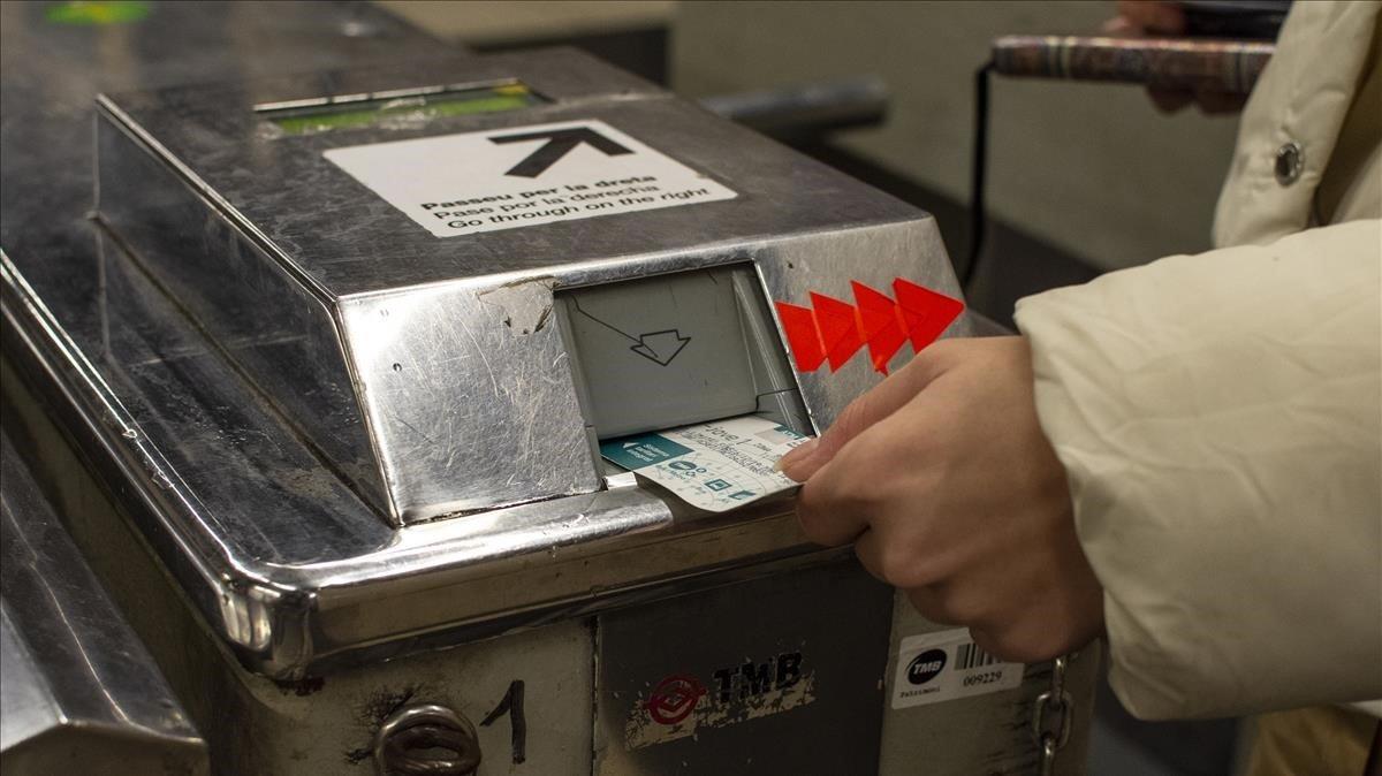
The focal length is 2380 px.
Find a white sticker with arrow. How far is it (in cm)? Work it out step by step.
Pixel: (523, 177)
Endpoints: (324, 152), (734, 194)
Size in pixels = √((734 - 324)² + (194 - 152)²) = 412 px
Physical size ≈ 13.8 cm
Depth = focal length × physical size / size in pixels = 2380 × 13.8 / 412 = 79.7 cm
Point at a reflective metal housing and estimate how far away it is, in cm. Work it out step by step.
Pixel: (428, 298)
Endpoints: (145, 264), (940, 264)
Size in pixels = 940 - 145 = 795 px
Physical size ≈ 24.8 cm
Depth = focal length × physical size / size in pixels = 2380 × 24.8 / 795 = 74.2 cm
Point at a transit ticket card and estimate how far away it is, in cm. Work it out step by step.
Pixel: (711, 459)
Endpoints: (600, 451), (804, 441)
Size in pixels = √((804 - 600)² + (451 - 441)²) = 204 px
Physical size ≈ 6.2 cm
Depth = focal length × physical size / size in pixels = 2380 × 6.2 / 204 = 72.3 cm
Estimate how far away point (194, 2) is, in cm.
111.0
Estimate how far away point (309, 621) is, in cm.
65.5
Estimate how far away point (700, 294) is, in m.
0.742
